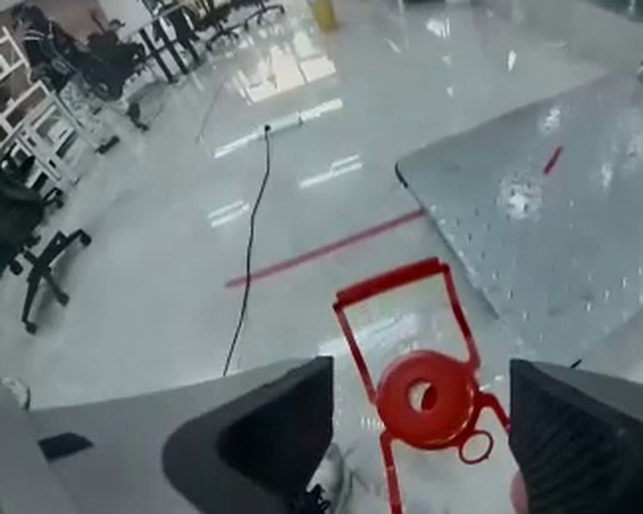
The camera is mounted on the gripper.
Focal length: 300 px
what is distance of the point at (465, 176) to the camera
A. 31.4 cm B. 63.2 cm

B

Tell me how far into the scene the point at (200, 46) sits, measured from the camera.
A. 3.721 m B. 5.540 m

A

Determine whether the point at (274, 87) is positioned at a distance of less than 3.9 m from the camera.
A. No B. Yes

B

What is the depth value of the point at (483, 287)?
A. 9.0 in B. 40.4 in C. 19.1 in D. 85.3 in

C

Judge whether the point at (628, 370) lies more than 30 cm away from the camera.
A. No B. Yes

B

